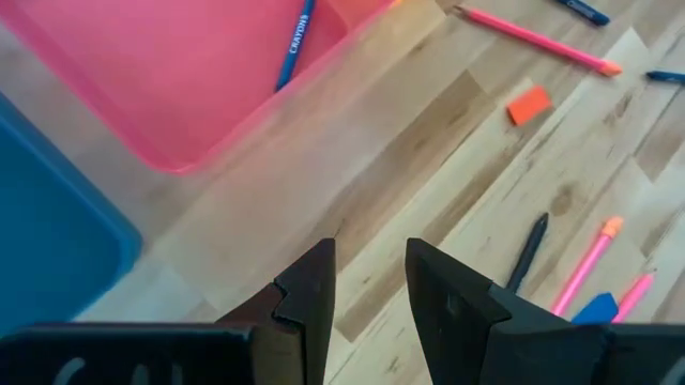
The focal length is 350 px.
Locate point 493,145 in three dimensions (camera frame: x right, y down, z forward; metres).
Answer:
(0.130, -0.044, 0.302)

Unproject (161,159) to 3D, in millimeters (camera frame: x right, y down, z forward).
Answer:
(-123, -24, 231)

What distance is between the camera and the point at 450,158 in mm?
290

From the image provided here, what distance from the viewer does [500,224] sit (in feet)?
0.98

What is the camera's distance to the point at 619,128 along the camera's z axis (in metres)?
0.34

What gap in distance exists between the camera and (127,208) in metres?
0.22

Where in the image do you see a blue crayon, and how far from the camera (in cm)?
(295, 42), 25.1 cm

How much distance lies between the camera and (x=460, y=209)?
0.951 ft

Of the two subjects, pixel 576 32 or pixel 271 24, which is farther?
pixel 576 32

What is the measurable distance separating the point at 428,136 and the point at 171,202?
200 mm

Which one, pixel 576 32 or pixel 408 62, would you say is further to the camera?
pixel 576 32

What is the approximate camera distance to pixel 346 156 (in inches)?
10.48

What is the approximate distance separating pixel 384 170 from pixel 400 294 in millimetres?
98

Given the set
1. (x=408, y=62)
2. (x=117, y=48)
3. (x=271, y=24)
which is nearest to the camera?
(x=117, y=48)

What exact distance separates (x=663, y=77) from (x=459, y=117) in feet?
0.82

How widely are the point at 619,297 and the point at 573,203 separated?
4.09 inches

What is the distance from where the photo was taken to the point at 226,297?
0.24 metres

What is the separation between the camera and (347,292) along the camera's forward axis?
261 millimetres
